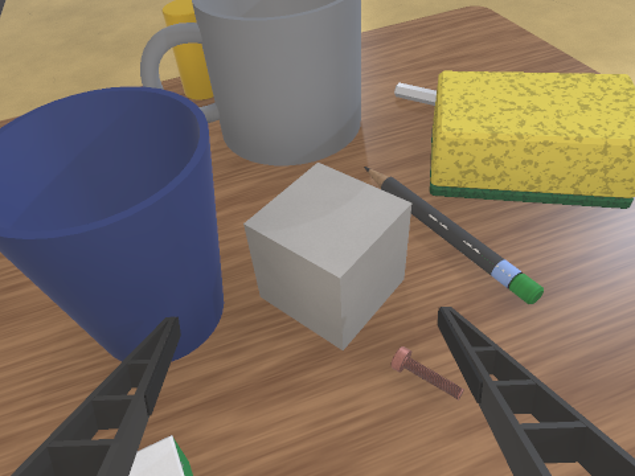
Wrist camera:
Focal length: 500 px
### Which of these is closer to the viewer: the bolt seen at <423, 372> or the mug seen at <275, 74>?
bolt

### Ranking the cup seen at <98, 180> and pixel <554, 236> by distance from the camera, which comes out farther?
pixel <554, 236>

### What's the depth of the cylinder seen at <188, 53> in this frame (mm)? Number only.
324

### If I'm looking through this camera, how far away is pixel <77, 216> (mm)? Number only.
203

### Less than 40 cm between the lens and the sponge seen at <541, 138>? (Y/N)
Y

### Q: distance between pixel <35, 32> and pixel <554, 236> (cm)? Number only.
47.3

